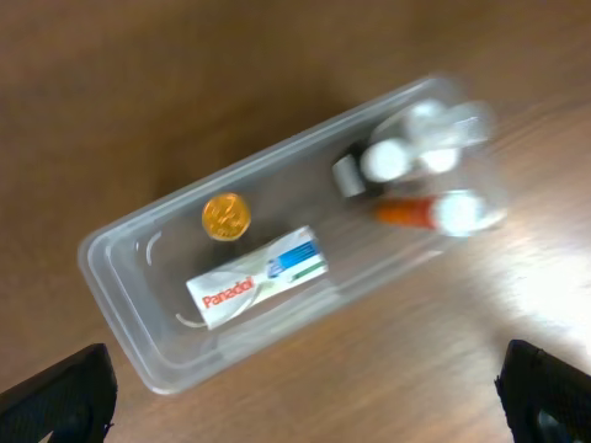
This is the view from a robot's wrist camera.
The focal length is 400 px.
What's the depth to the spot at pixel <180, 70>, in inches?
15.2 inches

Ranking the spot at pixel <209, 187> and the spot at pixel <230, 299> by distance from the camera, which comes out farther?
The spot at pixel <230, 299>

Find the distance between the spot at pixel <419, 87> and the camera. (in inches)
12.5 inches

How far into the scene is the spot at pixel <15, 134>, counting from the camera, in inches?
14.6 inches

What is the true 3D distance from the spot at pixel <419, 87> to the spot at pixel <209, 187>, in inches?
7.3 inches

